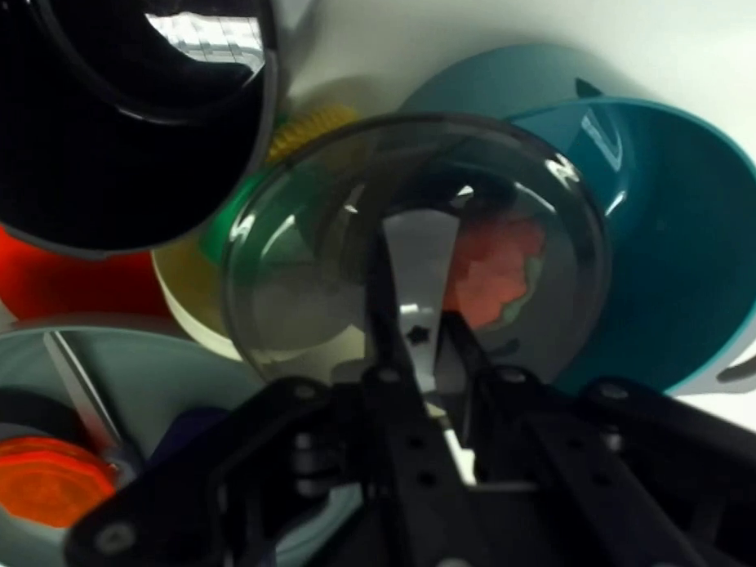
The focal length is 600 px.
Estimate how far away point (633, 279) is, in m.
0.230
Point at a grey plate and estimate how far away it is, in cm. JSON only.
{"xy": [162, 376], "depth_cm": 29.2}
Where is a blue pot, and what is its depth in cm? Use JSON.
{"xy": [707, 265], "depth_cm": 19.3}
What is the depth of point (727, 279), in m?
0.184
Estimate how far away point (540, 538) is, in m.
0.086
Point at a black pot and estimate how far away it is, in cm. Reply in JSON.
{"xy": [86, 124], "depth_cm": 21.5}
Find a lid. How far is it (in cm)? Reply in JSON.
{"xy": [402, 167], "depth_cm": 15.4}
